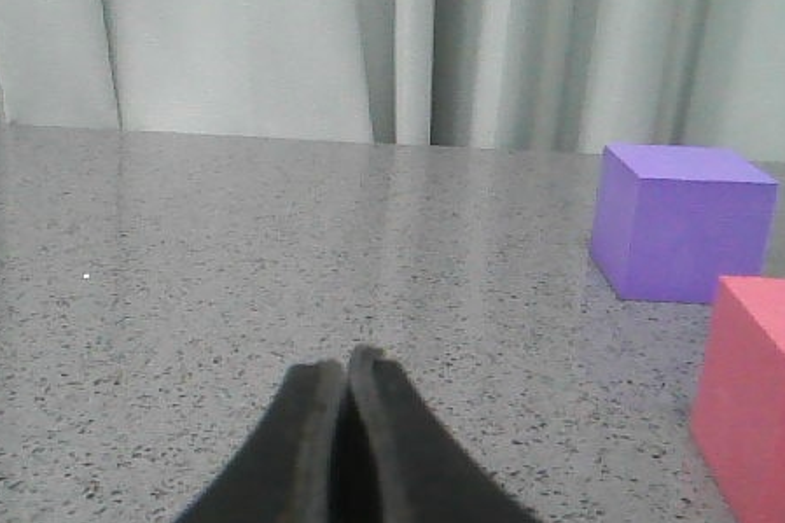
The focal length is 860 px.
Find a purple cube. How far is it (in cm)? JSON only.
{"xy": [684, 212], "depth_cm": 38.2}
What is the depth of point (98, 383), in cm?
31.3
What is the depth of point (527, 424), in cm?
29.7
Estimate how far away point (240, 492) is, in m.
0.078
